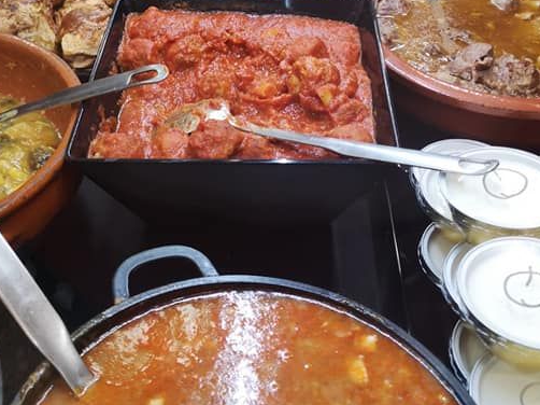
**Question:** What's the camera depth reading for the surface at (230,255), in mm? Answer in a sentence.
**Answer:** The distance between the lens and the surface at (230,255) is 678 mm.

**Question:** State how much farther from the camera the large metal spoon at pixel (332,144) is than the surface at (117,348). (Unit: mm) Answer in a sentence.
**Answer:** The additional distance from the camera to the large metal spoon at pixel (332,144), beyond the surface at (117,348), is 109 mm.

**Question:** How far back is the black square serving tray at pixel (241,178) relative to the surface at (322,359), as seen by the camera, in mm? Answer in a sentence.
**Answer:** With the surface at (322,359) set to zero depth, the black square serving tray at pixel (241,178) sits at 126 mm.

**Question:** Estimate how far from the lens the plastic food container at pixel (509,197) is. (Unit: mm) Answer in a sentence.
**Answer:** From the viewpoint of this photo, the plastic food container at pixel (509,197) is 590 mm away.

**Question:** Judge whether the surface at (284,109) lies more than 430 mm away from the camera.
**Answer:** Yep

